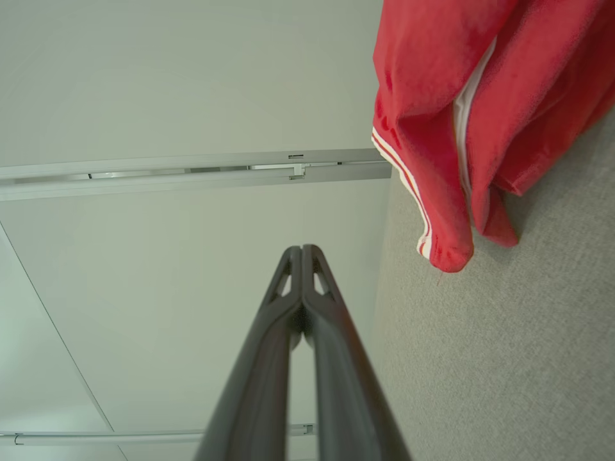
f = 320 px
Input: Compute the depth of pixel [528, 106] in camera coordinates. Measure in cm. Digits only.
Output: 10.9
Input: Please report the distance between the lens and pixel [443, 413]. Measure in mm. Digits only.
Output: 263
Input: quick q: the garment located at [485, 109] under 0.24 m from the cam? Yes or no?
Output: Yes.
